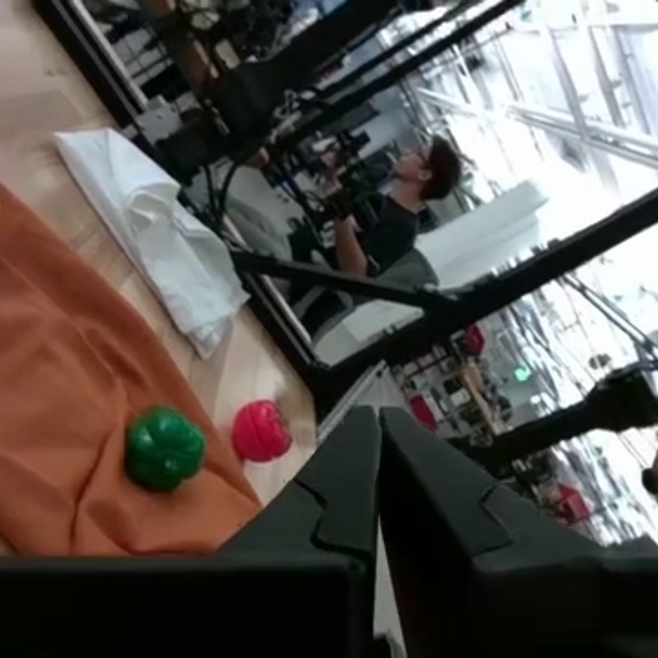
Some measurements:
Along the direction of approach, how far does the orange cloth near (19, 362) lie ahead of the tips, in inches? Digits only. 7.5
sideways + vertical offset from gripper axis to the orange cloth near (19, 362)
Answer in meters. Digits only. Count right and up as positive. (-0.176, -0.065)
